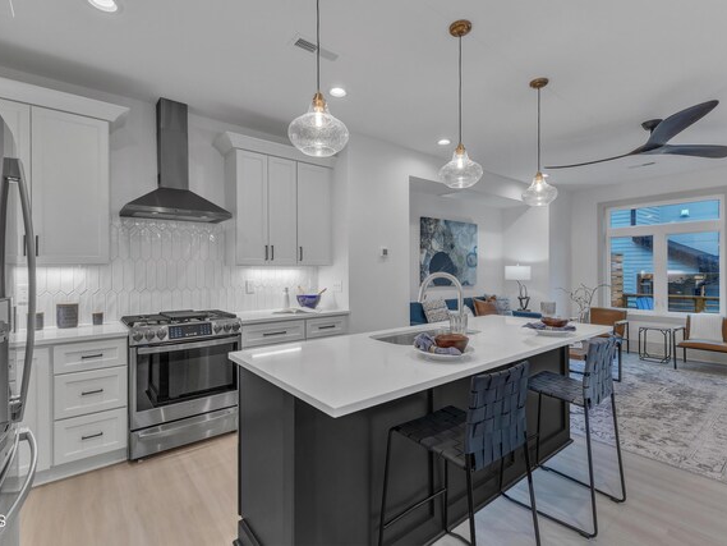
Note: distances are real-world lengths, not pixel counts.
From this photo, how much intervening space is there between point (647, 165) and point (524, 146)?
2.17 m

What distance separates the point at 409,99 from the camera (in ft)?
10.7

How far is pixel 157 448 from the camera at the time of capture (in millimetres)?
2791

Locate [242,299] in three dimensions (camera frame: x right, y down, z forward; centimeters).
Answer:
(-122, 27, 384)

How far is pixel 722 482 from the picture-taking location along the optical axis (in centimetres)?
235

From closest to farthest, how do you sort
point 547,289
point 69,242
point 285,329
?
point 69,242 → point 285,329 → point 547,289

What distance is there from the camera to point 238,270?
3824 millimetres

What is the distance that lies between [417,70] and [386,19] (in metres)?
0.62

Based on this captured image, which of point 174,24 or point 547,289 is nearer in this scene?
point 174,24

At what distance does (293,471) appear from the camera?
56.9 inches

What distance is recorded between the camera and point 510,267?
6469 millimetres

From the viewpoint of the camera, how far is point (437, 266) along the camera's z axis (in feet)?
19.3

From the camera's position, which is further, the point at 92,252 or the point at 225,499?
the point at 92,252

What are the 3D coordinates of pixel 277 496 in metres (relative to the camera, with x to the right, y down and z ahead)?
(-0.35, 0.93, 1.57)

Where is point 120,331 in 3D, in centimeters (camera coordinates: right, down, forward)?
(-173, 42, 273)

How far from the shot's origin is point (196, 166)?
359 cm

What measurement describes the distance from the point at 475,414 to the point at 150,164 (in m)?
3.35

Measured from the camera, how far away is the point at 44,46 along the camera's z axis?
2.51 meters

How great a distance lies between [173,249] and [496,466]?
10.3 feet

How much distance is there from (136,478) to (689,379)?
5.90 meters

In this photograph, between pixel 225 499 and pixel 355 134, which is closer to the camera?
pixel 225 499

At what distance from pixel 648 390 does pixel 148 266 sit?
17.4ft

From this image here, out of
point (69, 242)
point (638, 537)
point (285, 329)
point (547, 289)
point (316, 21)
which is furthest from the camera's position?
point (547, 289)
